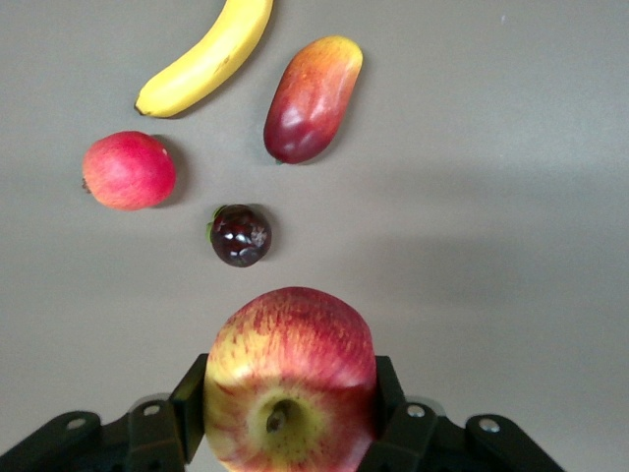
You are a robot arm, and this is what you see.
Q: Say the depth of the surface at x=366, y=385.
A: 13.3 cm.
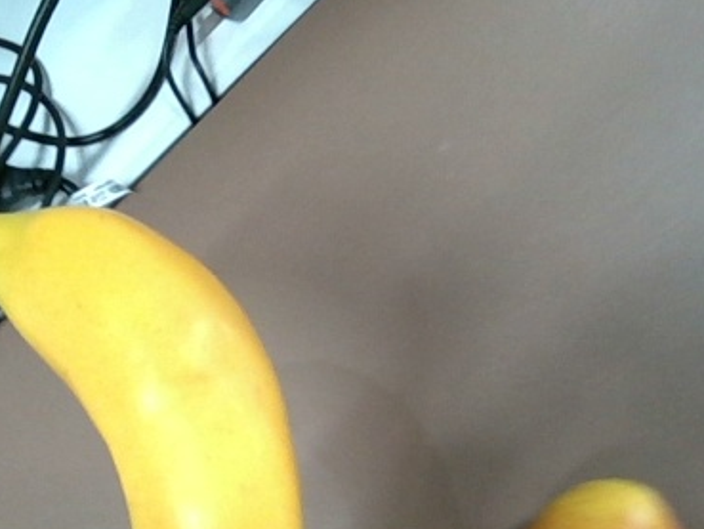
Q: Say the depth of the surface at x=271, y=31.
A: 35.0 cm.
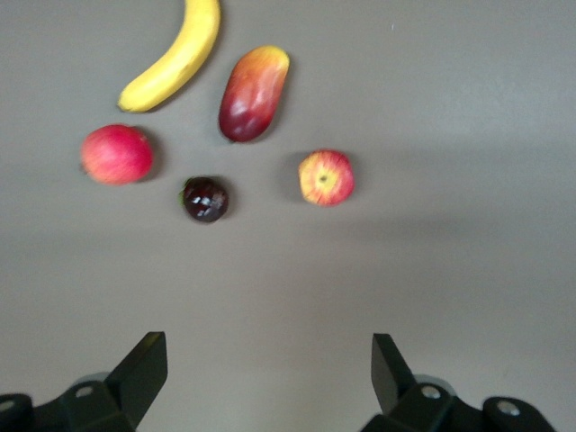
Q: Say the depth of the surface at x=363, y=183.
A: 47.2 cm.
